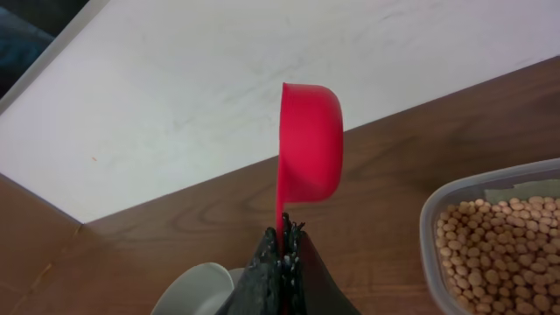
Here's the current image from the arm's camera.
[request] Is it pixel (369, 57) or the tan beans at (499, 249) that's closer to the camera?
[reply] Should be the tan beans at (499, 249).
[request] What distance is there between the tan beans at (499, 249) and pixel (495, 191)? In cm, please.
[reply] 4.9 centimetres or so.
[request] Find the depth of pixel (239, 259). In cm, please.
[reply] 40.8 centimetres from the camera.
